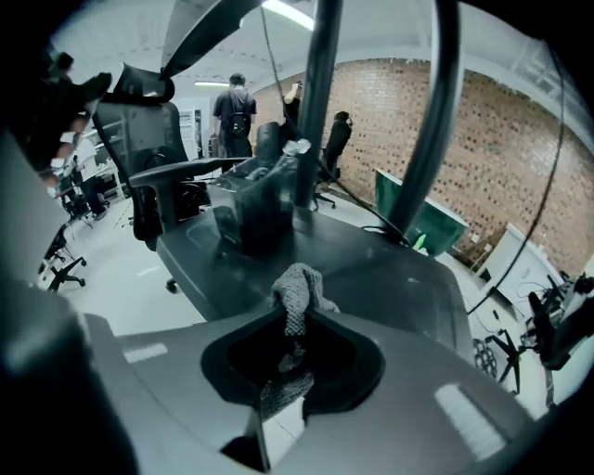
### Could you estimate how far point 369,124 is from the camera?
1.64 m

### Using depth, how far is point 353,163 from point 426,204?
1.39 m

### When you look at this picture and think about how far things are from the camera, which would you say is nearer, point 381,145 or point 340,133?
point 340,133

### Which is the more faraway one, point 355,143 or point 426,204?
point 355,143

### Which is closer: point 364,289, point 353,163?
point 364,289

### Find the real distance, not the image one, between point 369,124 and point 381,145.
0.38 m

